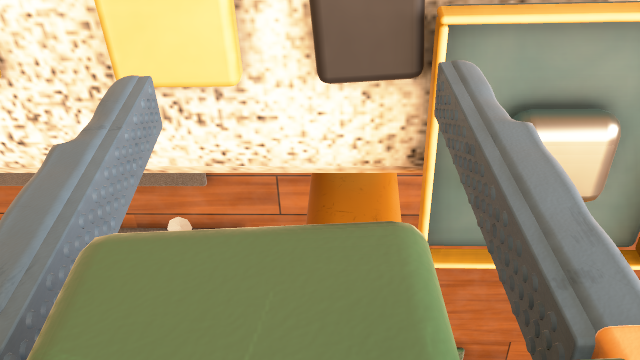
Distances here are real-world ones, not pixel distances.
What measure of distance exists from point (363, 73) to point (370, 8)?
0.100 feet

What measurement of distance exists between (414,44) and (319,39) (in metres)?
0.042

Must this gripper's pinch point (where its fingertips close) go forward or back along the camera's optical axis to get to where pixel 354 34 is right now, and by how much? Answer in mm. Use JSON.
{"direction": "forward", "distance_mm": 84}

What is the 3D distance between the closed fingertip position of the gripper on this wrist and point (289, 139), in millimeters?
133

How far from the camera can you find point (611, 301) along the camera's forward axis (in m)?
0.084

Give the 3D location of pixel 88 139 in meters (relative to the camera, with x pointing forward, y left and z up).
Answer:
(0.130, 0.053, 0.009)

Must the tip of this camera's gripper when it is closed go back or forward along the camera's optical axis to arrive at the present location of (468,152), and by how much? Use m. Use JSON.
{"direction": "back", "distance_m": 0.034}

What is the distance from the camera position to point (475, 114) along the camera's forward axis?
13.5 cm

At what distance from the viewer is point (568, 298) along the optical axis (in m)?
0.086

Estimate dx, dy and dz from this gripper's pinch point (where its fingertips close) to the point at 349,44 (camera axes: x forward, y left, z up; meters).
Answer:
(0.087, -0.020, 0.035)

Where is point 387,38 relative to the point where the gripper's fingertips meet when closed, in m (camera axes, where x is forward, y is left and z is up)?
(0.085, -0.036, 0.037)

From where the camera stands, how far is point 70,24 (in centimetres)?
26.8

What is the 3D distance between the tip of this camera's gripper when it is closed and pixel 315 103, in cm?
12.0

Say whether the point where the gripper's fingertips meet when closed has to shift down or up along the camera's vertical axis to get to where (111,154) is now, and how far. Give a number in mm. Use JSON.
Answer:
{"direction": "down", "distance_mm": 19}

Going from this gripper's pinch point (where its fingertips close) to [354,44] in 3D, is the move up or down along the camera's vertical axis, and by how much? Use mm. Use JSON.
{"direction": "up", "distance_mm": 35}

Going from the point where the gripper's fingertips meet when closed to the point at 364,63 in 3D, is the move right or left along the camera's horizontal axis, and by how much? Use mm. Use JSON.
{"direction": "right", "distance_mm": 27}

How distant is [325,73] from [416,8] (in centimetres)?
5.0

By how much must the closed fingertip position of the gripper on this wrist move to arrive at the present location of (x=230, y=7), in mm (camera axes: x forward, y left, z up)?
(81, 32, 50)

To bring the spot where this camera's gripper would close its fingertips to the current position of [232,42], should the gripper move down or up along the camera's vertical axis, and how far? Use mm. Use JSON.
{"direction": "up", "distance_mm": 37}

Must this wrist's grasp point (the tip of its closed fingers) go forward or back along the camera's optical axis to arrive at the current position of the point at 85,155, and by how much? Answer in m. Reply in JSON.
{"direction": "back", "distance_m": 0.042}
